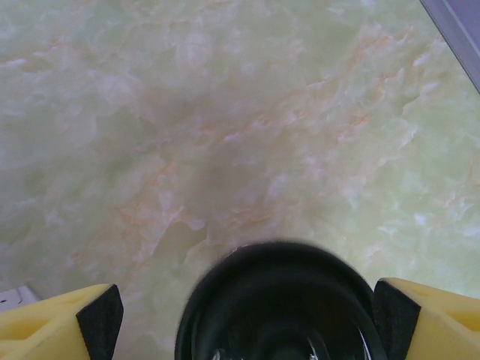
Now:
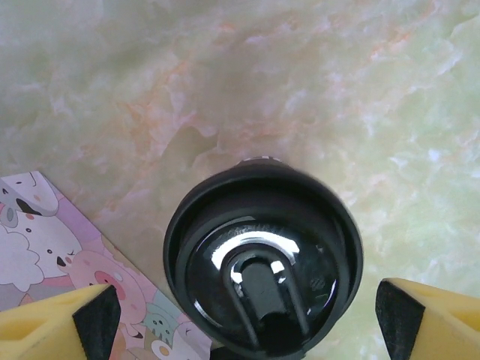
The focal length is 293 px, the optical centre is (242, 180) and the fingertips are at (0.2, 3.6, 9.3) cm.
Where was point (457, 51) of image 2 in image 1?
[412, 125]
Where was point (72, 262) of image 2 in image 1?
out of view
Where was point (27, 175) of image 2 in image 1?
[13, 291]
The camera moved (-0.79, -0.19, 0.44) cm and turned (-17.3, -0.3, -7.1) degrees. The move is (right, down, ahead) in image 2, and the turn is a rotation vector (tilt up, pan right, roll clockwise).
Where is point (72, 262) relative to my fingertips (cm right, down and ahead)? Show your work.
Same point in image 1: out of view, so can't triangulate
Depth by eye ≈ 19.8 cm
Right of the camera = (x − centre x) × depth / focal length = (72 − 242) × 19.8 / 293 = -11.5 cm
Down from the camera = (y − centre y) × depth / focal length = (262 − 180) × 19.8 / 293 = 5.5 cm
From the fingertips = (right, down, depth) − fingertips = (-11.5, 5.5, 19.8) − (0.2, 3.6, 9.3) = (-11.7, 1.9, 10.5) cm
If I closed now, would that point be between the fingertips? no
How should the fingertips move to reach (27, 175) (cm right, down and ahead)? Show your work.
Same point in image 1: (13, 291)
Lens distortion: small
Without the rotation = (13, 291) rotated by (17.3, 0.3, 7.1) degrees = (21, 171)
Disparity in x = 21 − 27 = -6 px, too small to triangulate
Depth by eye ≈ 22.5 cm
Right of the camera ≈ -16.7 cm
Down from the camera ≈ -0.4 cm
From the fingertips = (right, down, depth) − fingertips = (-16.7, -0.4, 22.5) − (0.2, 3.6, 9.3) = (-16.9, -4.0, 13.2) cm
If I closed now, would that point be between the fingertips? no
